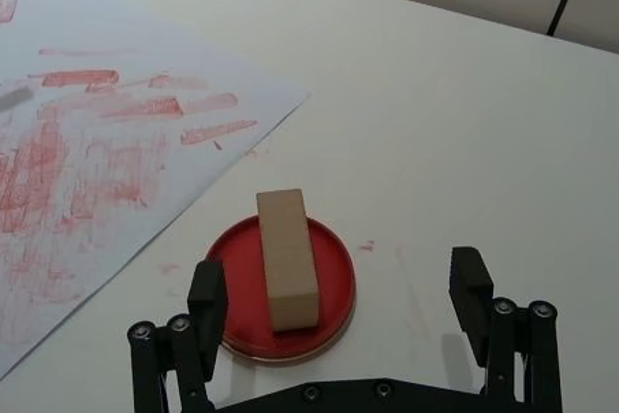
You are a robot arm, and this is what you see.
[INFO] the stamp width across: 18 millimeters
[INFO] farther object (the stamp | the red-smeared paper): the red-smeared paper
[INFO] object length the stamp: 55 millimeters
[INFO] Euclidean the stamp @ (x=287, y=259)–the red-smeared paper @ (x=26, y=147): 158 millimeters
